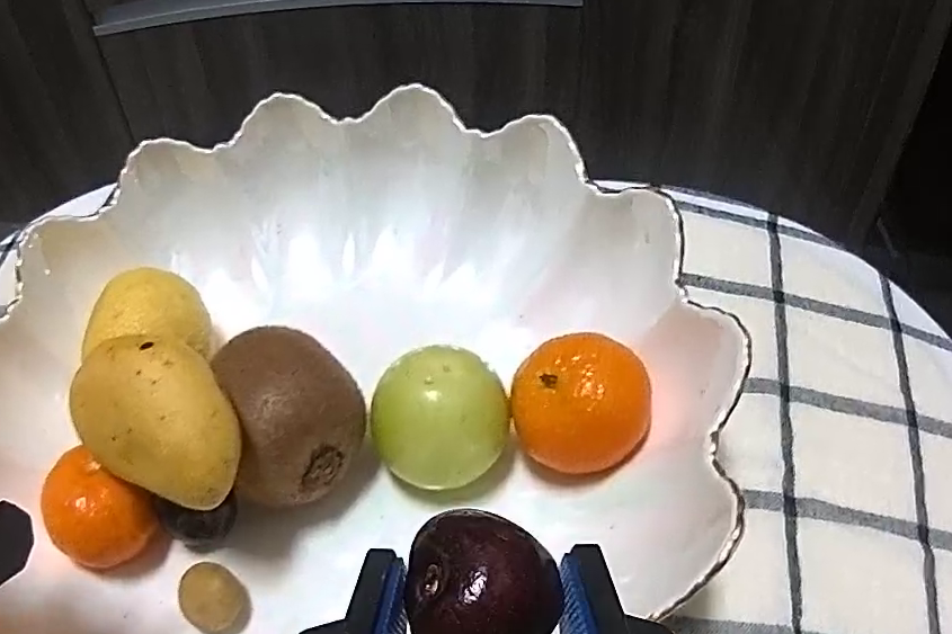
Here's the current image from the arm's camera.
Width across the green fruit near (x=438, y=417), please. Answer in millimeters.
47
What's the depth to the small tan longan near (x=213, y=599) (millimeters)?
209
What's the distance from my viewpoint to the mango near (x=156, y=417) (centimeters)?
18.3
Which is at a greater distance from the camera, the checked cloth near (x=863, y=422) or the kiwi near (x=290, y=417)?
checked cloth
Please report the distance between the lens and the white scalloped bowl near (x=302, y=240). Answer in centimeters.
30.7
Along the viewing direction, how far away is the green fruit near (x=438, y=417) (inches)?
8.8
